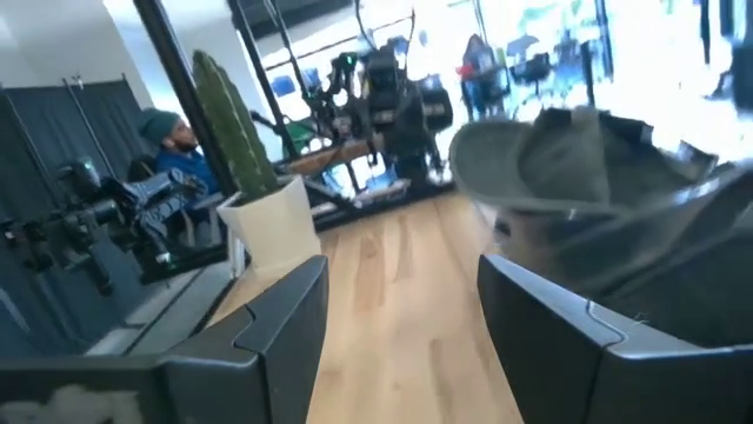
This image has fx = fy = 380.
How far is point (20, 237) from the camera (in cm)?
64.4
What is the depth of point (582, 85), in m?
3.803
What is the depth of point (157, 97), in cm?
292.3
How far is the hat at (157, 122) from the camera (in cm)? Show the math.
Real span ≈ 18.2 cm
Edge pixels: (148, 140), (163, 111)
Apparent span = sqrt((163 - 148)^2 + (140 - 111)^2) = 33 px
Distance = focal length * real span / apparent span = 380 * 18.2 / 33 = 209.6 cm
